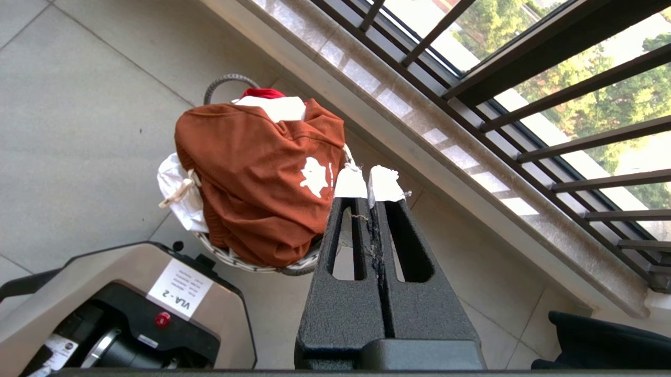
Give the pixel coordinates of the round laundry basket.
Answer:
(225, 259)

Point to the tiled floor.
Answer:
[79,104]

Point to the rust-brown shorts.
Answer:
[257, 178]

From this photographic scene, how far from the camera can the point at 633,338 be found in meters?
0.524
